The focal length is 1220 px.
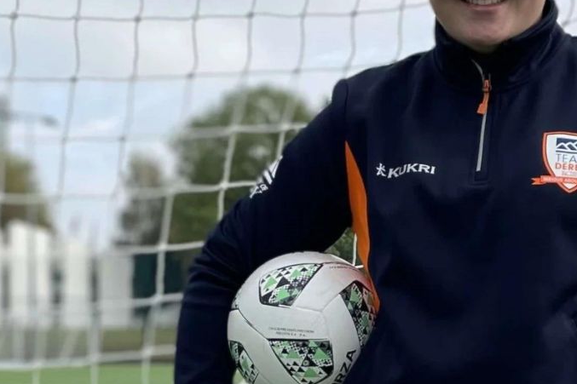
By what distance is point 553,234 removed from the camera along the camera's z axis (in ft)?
4.87

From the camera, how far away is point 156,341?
15125 millimetres

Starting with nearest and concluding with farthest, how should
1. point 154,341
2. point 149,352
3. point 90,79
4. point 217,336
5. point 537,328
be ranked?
point 537,328
point 217,336
point 90,79
point 149,352
point 154,341

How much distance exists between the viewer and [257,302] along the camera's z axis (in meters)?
1.74

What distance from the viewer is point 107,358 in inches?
328

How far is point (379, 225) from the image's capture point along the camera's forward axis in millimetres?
1595

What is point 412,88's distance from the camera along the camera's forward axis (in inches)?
65.5

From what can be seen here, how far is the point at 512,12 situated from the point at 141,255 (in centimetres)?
674

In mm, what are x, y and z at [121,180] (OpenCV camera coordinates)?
(-666, -44, 4874)

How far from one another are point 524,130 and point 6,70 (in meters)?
2.70

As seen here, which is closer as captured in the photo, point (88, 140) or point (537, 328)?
point (537, 328)

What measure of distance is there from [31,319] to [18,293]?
410 inches

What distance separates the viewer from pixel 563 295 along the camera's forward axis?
1472 millimetres

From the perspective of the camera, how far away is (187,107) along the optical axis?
14.4 ft

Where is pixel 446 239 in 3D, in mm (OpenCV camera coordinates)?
(197, 60, 1513)

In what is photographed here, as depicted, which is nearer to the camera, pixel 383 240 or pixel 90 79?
pixel 383 240

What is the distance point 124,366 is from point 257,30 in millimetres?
8762

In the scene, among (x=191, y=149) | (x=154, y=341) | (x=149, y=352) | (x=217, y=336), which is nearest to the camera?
(x=217, y=336)

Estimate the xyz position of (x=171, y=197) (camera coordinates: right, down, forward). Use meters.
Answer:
(-0.44, 0.02, 4.56)

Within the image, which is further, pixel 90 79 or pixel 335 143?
pixel 90 79

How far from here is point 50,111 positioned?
18.2 feet

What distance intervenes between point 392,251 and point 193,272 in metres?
0.37

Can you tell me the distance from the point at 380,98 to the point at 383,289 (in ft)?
0.91
